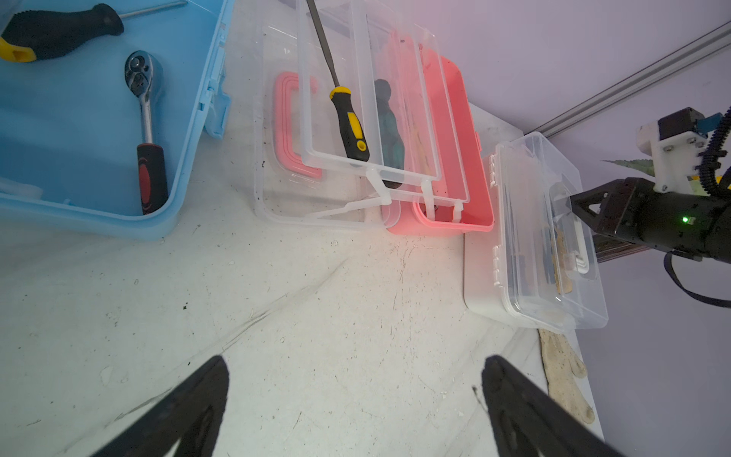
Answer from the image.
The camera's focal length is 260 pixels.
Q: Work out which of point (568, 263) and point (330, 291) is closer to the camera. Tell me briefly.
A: Looks like point (330, 291).
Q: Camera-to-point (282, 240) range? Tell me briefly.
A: About 27.2 cm from the camera.
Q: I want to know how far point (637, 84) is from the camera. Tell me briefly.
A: It's about 54.7 cm away.
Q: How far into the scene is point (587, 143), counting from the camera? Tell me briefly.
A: Approximately 62.6 cm.
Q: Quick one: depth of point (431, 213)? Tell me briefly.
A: Estimated at 29.8 cm.
